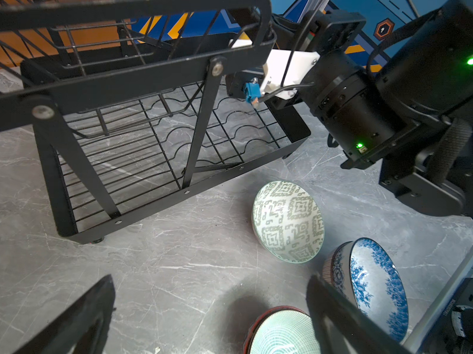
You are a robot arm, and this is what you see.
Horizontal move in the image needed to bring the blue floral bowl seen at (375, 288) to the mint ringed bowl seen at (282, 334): left.
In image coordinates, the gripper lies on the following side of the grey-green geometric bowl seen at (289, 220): left.
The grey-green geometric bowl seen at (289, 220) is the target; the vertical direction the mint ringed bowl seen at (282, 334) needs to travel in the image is up.
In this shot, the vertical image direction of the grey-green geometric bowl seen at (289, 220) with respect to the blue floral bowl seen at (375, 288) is up.
